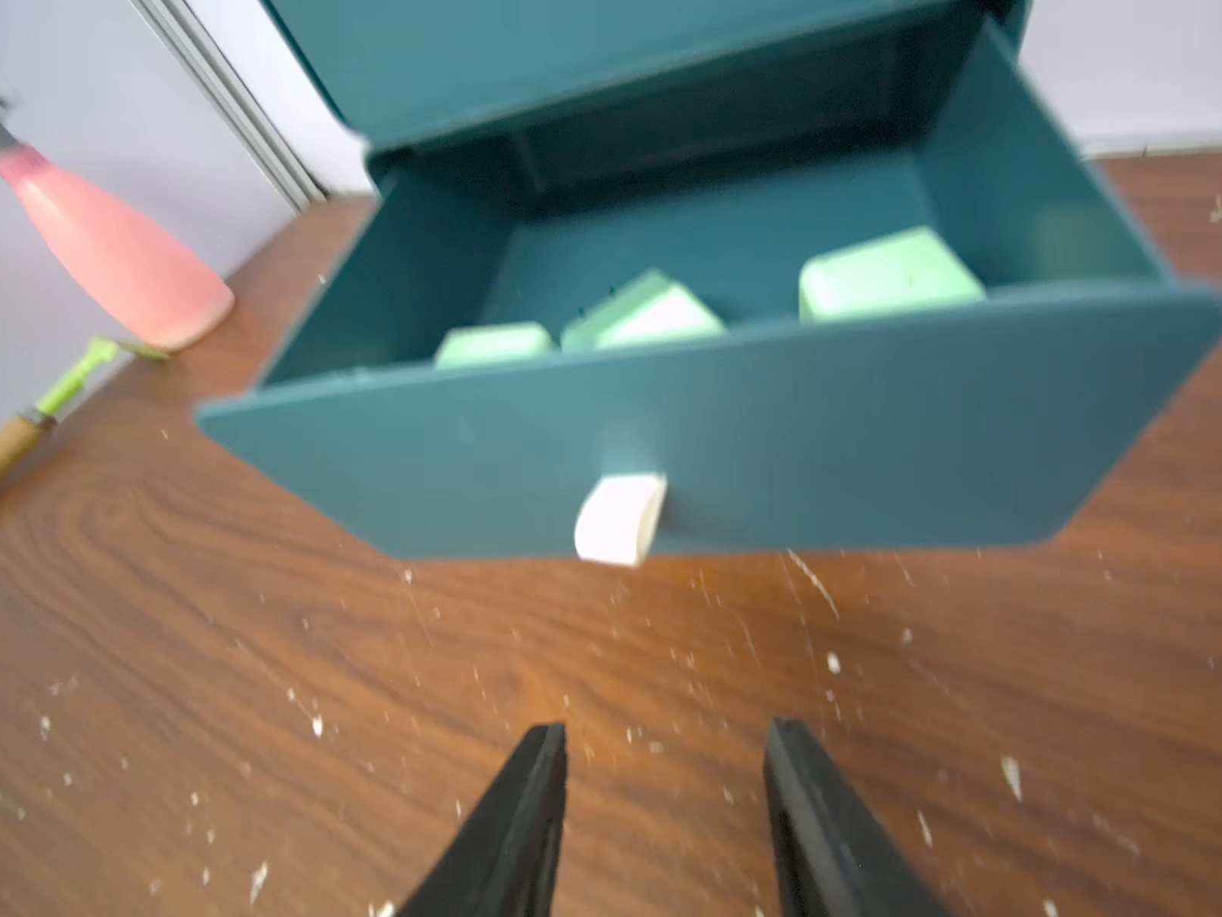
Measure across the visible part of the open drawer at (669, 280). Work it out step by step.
Actual size ≈ 18.2 cm
Edge pixels: (329, 280), (1184, 280)
Size in pixels = 1184 - 329 = 855 px
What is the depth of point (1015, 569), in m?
0.19
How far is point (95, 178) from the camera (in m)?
0.49
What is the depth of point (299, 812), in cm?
20.5
